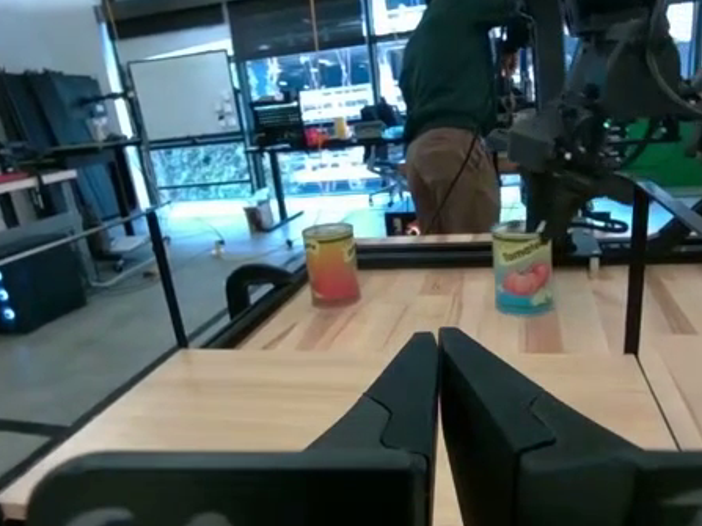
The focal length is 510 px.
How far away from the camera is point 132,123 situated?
4.45 m

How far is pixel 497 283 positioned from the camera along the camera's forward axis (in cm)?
58.8

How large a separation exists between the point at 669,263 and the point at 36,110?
4404 millimetres

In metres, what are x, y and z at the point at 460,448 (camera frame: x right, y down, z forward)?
(0.018, 0.031, 0.084)

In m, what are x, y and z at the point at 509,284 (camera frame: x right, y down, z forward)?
(0.181, 0.025, 0.569)

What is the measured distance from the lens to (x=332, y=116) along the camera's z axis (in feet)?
13.13

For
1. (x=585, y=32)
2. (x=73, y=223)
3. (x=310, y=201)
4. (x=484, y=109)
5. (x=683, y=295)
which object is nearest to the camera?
(x=585, y=32)

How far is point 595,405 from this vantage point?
327mm

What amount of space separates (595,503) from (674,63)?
0.47 meters

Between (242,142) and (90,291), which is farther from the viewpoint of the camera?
(242,142)

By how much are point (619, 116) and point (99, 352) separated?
277.8cm

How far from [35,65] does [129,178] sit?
1.08 metres

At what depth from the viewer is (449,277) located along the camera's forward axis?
726 millimetres

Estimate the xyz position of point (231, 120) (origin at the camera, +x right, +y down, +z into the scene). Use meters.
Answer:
(-0.981, -1.186, 4.293)

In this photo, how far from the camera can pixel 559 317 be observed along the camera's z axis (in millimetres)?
553

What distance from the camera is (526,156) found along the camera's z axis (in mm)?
503

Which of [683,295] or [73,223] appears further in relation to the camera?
[73,223]

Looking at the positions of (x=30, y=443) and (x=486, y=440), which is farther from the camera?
(x=30, y=443)

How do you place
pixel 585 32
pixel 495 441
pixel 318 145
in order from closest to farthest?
pixel 495 441
pixel 585 32
pixel 318 145

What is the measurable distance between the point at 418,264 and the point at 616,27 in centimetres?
43.3

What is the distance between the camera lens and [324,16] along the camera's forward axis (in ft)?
13.37

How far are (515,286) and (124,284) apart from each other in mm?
3627

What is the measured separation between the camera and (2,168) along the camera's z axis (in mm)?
3419
